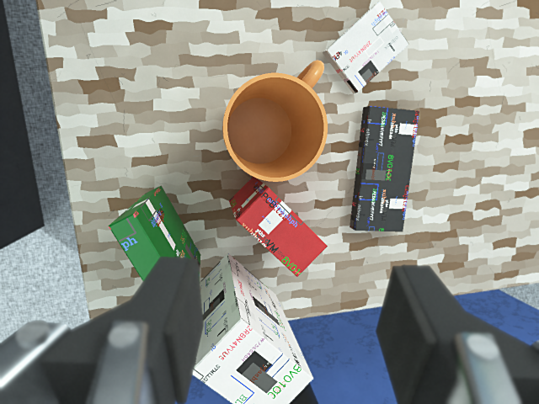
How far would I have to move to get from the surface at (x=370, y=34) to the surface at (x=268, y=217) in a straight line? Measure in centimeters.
19.9
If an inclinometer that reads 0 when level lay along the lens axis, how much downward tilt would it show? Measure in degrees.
76
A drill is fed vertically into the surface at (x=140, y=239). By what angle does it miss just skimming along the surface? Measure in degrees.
90
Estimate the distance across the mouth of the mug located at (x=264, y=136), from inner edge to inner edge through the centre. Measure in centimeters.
7.0
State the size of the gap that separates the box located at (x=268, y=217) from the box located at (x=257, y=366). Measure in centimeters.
3.7
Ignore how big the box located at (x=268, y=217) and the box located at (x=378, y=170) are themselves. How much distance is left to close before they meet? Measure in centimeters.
5.3
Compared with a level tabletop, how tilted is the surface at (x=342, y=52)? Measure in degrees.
0
